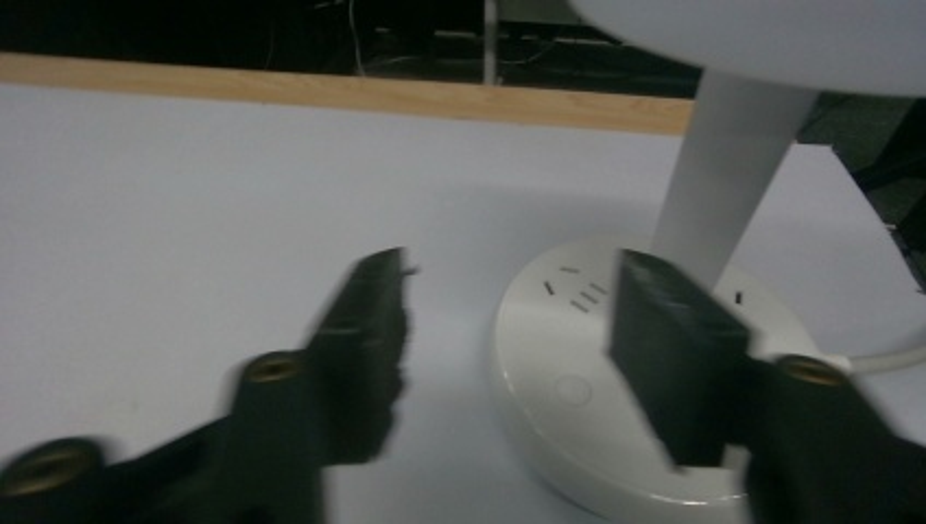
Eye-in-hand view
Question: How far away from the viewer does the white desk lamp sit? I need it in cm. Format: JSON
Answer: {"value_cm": 15.6}

